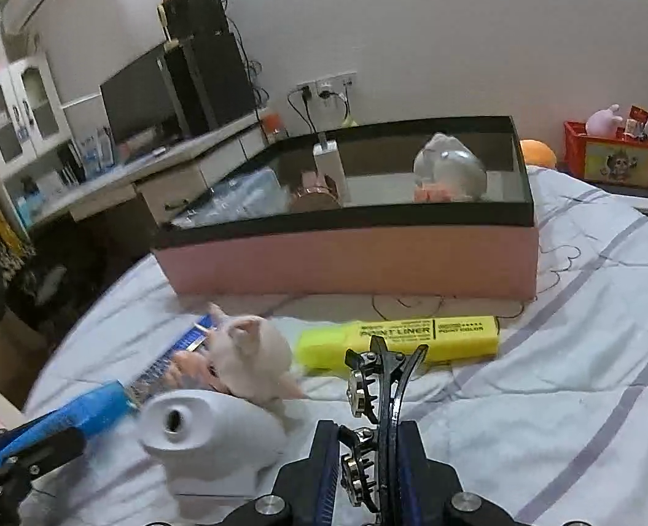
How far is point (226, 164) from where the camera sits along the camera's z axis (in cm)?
120.9

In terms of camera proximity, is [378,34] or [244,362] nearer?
[244,362]

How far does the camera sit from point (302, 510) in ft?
0.22

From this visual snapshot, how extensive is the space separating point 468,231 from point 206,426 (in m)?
0.15

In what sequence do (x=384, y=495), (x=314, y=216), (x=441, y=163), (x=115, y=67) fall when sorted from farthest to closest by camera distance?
1. (x=115, y=67)
2. (x=441, y=163)
3. (x=314, y=216)
4. (x=384, y=495)

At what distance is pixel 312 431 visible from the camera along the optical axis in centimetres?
15.3

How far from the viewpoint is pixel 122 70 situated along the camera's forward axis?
138.3cm

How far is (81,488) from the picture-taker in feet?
0.49

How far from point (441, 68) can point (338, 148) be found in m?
0.98

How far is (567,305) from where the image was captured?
0.560 ft

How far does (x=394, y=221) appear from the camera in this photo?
0.20 m

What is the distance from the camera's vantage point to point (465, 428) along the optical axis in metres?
0.13

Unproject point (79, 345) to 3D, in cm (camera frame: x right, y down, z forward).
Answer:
(-22.3, 6.2, 28.4)

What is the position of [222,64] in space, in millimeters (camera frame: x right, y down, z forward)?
(-377, -740, 1216)

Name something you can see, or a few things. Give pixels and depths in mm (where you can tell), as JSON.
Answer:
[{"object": "pink box", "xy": [360, 256], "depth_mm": 216}, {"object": "yellow highlighter", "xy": [403, 342]}, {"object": "black hair clip", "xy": [381, 446], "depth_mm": 96}]

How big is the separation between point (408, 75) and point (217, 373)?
1.31 m

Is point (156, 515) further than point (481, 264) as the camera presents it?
No

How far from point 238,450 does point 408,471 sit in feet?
0.21
